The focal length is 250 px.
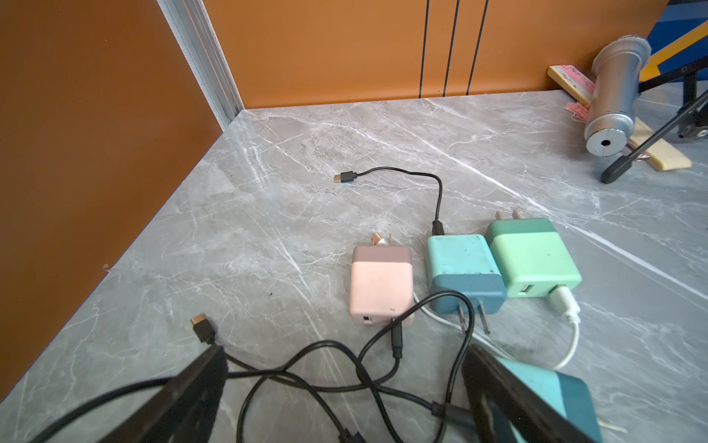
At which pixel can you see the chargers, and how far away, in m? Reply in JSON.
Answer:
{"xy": [460, 268], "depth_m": 0.160}

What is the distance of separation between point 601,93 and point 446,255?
0.827 feet

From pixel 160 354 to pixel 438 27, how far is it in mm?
459

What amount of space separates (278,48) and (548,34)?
384mm

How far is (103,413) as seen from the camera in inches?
6.19

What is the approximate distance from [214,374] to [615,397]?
0.197 metres

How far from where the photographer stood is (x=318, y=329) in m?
0.174

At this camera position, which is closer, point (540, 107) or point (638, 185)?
point (638, 185)

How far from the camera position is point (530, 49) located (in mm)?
346

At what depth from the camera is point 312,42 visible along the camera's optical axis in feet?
1.246

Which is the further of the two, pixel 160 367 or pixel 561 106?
pixel 561 106

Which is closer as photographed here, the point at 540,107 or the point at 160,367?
the point at 160,367

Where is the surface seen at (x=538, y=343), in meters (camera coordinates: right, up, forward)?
(0.117, -0.072, 0.150)

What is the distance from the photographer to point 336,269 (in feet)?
0.663

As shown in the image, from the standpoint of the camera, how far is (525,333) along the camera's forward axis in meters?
0.155

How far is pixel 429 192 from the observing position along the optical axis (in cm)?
24.5

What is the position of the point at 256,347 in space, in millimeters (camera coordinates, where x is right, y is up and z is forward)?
(-62, -84, 171)

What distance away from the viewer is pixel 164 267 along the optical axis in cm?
22.8
